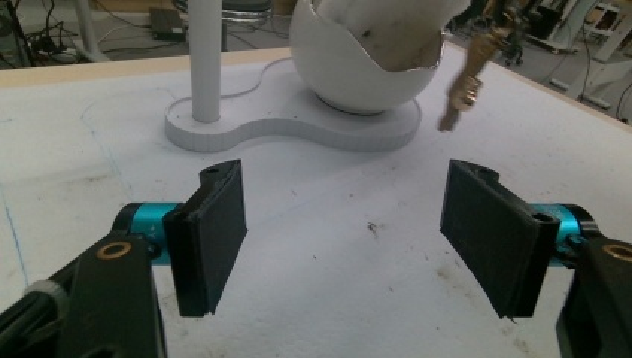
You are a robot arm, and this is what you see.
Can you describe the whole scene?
Two black gripper fingers with teal parts are open above a scuffed white tabletop. Beyond them, a white pole and a white bowl with a jagged rim sit on a curvy white base, with a brownish object hanging nearby. Furniture legs and cables can be seen on the floor in the background.
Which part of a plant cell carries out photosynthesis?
The chloroplast
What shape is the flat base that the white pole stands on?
It is a flat slab with a rounded, wavy outline.
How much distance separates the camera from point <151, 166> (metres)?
Point <151, 166> sits about 0.215 metres away.
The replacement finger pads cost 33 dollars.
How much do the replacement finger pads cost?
They cost 33 dollars.
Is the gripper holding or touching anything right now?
No, its fingers are open with nothing between them.
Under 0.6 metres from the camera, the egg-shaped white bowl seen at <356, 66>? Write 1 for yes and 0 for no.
1
